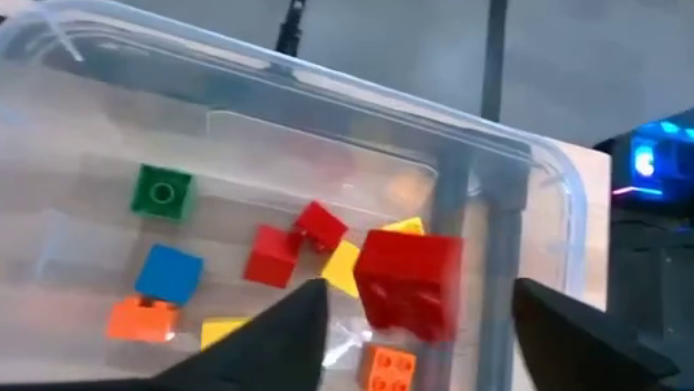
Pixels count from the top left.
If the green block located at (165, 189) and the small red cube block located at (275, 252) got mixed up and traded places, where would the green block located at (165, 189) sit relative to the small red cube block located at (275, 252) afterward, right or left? right
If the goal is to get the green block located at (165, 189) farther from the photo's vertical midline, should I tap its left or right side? right
